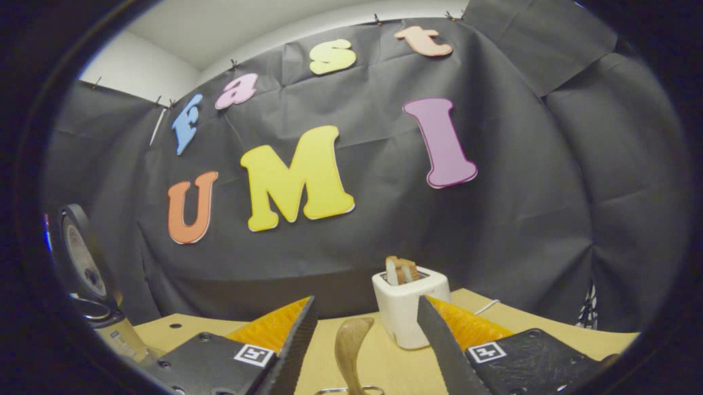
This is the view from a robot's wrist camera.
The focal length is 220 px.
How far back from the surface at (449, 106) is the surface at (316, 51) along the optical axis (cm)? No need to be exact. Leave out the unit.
20

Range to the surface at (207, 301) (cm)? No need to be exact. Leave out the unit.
66

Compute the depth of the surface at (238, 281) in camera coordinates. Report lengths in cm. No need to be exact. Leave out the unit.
64

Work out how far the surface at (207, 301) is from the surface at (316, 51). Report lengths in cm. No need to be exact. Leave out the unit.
129

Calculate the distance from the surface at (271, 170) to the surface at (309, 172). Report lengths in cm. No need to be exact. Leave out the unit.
14

